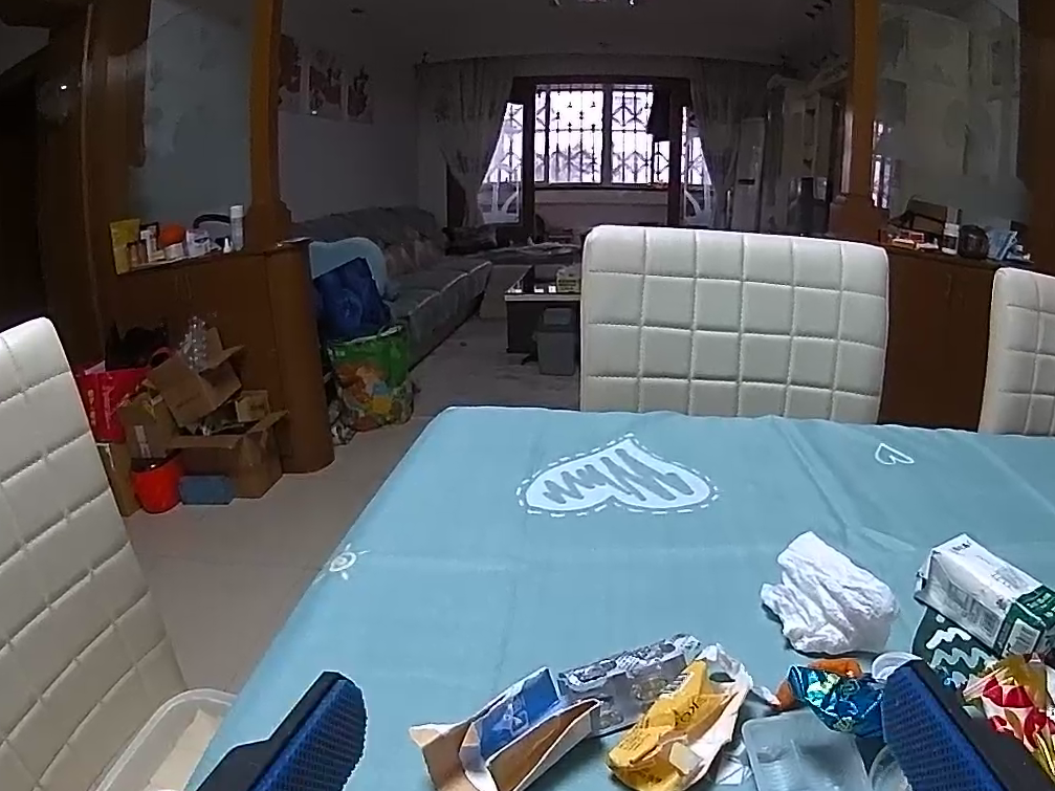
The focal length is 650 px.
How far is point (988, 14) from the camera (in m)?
1.764
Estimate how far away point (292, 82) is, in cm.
297.2
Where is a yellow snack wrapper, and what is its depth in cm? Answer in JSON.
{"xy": [666, 753], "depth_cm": 27.2}
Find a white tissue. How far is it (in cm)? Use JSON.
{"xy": [830, 607], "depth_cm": 36.1}
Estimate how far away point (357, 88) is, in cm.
378.5
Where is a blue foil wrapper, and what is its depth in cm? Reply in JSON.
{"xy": [847, 701], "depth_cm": 27.1}
